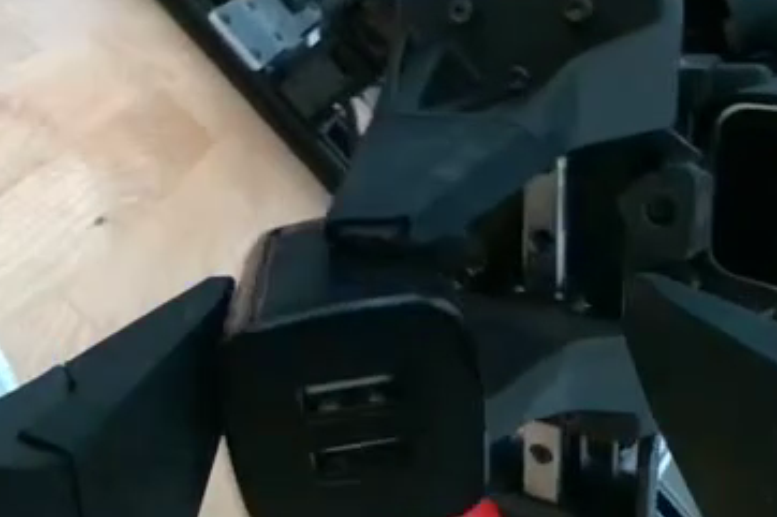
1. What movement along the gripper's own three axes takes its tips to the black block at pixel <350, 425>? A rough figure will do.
left 12 millimeters, down 4 millimeters, back 25 millimeters
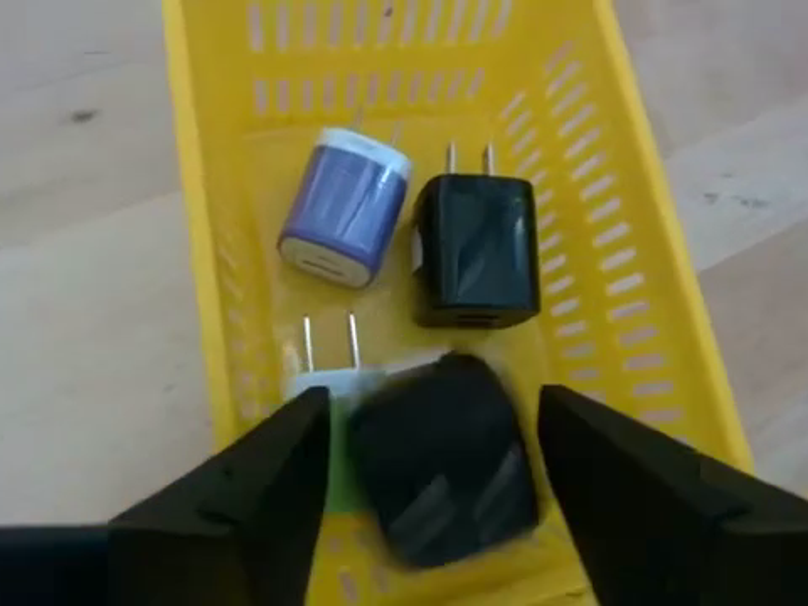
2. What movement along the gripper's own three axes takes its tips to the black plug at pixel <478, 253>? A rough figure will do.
right 16 millimeters, up 19 millimeters, forward 49 millimeters
